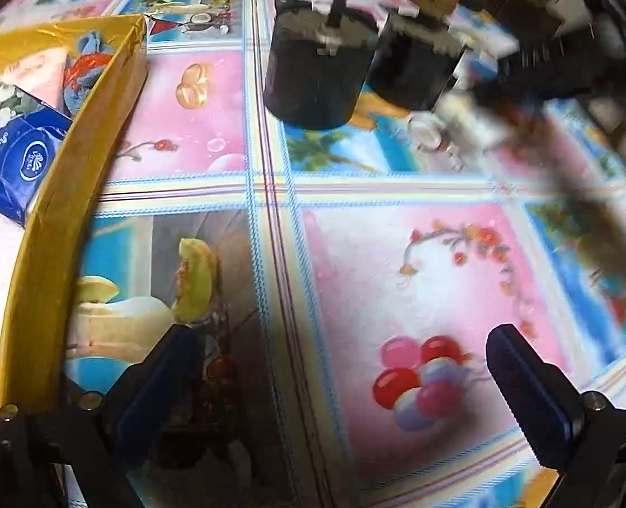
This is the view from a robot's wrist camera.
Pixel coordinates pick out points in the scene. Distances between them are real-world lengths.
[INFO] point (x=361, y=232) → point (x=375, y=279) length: 0.9 inches
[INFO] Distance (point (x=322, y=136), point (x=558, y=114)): 11.3 inches
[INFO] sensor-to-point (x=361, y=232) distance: 6.2 inches
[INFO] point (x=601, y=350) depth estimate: 5.8 inches
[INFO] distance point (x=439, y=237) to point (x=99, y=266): 6.2 inches
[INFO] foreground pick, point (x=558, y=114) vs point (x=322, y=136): point (x=322, y=136)
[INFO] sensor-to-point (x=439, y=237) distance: 6.5 inches
